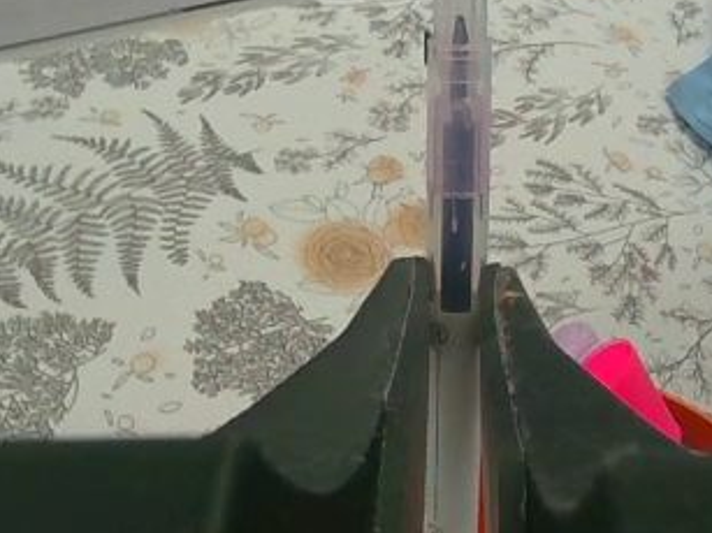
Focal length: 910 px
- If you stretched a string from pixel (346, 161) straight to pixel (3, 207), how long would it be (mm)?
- 155 millimetres.
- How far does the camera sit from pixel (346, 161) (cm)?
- 45.1 centimetres.
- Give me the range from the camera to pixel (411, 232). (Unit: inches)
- 16.7 inches.
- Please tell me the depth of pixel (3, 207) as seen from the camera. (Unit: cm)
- 41.5 centimetres.
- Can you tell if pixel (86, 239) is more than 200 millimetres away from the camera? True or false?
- True.
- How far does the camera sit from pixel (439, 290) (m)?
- 0.140 metres.
